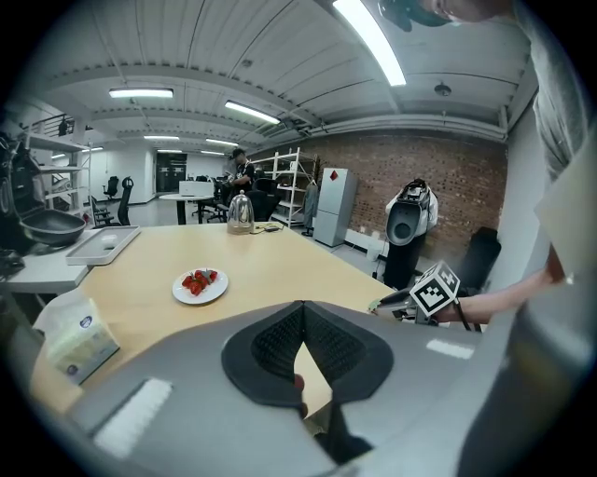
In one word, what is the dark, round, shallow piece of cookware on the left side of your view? Pan
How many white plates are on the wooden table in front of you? There is one white plate on the table.
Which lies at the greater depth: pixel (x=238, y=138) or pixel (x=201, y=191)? pixel (x=238, y=138)
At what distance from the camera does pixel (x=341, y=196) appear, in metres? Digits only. 2.41
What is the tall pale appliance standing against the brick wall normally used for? Keeping food cold
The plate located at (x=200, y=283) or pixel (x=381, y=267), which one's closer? plate located at (x=200, y=283)
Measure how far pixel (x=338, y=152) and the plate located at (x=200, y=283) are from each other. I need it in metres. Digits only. 3.49
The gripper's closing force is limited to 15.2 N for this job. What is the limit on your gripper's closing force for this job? 15.2 N
